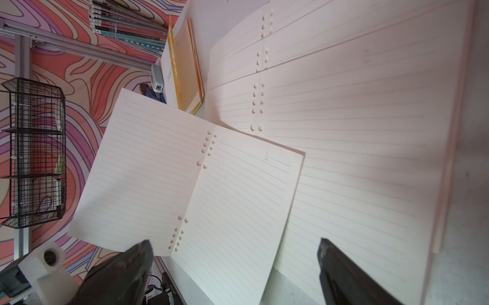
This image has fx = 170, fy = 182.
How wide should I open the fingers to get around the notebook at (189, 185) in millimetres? It measures about 267 millimetres.
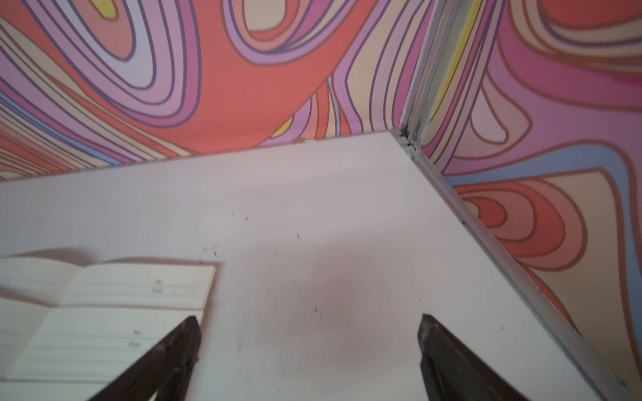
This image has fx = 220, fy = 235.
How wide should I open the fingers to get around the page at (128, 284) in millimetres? It measures about 46 millimetres.
